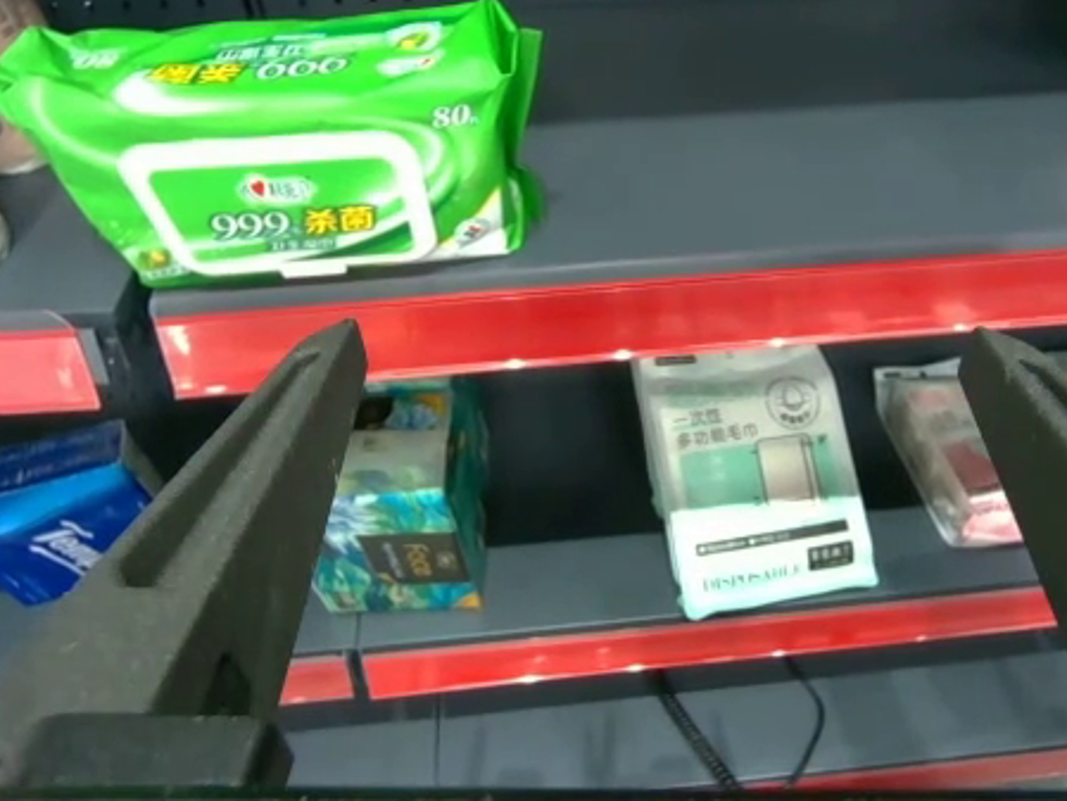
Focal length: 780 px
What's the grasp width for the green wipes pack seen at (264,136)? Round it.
About 4 inches across.

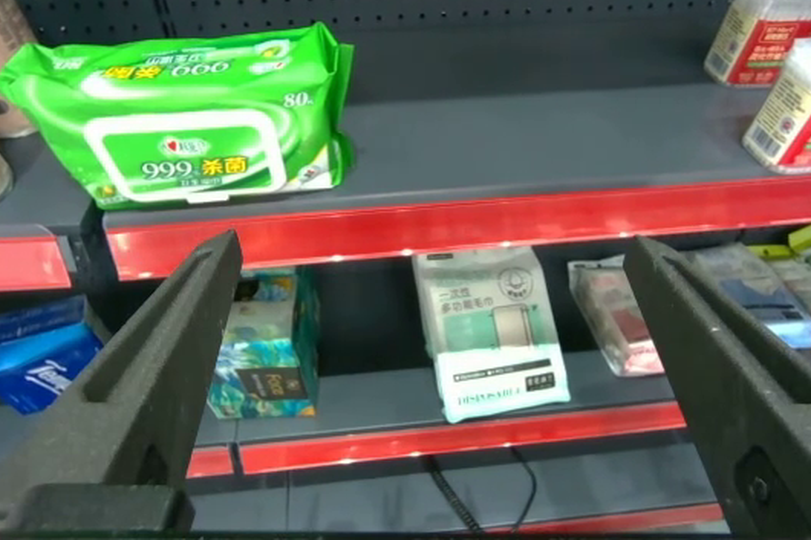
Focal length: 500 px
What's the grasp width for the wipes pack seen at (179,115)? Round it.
About 4 inches across.

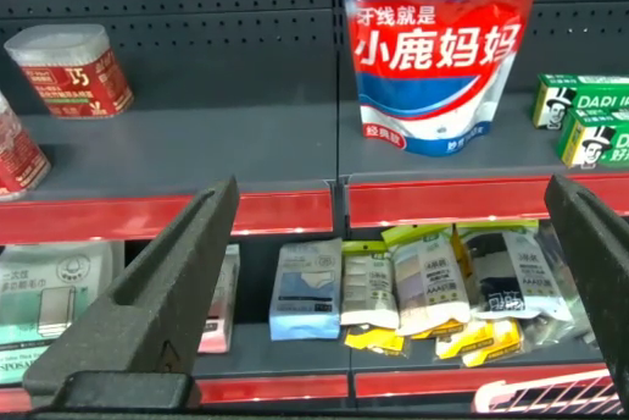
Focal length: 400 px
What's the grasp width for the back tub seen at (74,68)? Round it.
About 4 inches across.

